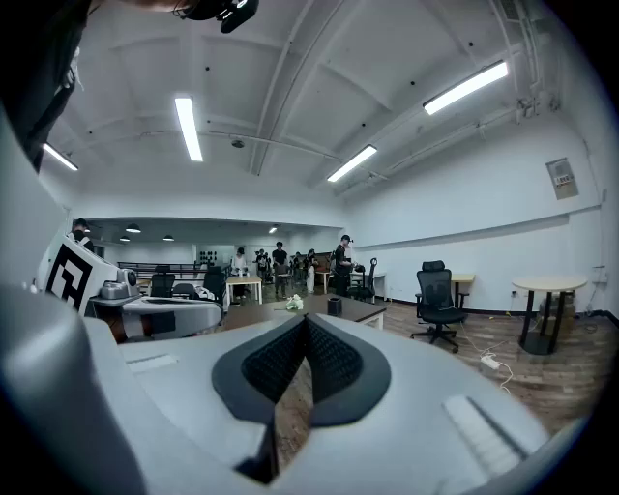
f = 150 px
Prompt: need distance pixel (333,206) to pixel (331,114)
Answer in m.
Response: Approximately 2.77 metres.

Prompt: Measure pixel (427,178) to pixel (262,170), straight line. Answer in m.
Response: Approximately 3.78 metres.

Prompt: How much distance separates the camera from pixel (262,170) in m?
Response: Approximately 3.37 metres.

Prompt: Which is farther out, pixel (398,245) or pixel (427,178)?
Response: Pixel (398,245).

Prompt: How much distance separates the camera from pixel (267,233) in m?
Response: Approximately 5.84 metres.

Prompt: Pixel (331,114) — depth in m?
Response: Approximately 1.94 metres.

Prompt: What's the distance to pixel (357,224) from the camera position in m?
Response: Approximately 4.30 metres.

